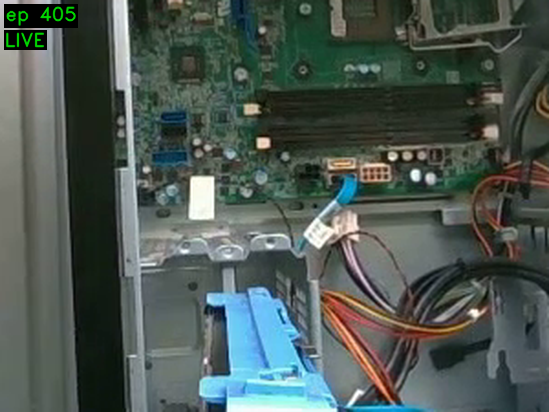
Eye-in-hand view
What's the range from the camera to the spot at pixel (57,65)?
453 mm.
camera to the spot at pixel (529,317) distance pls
431 mm.
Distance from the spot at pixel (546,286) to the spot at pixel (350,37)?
185 mm.
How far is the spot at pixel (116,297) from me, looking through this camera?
288 mm.
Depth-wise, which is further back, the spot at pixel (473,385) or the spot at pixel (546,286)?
The spot at pixel (473,385).
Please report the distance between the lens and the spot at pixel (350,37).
454 mm.
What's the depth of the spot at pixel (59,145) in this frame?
453 mm.
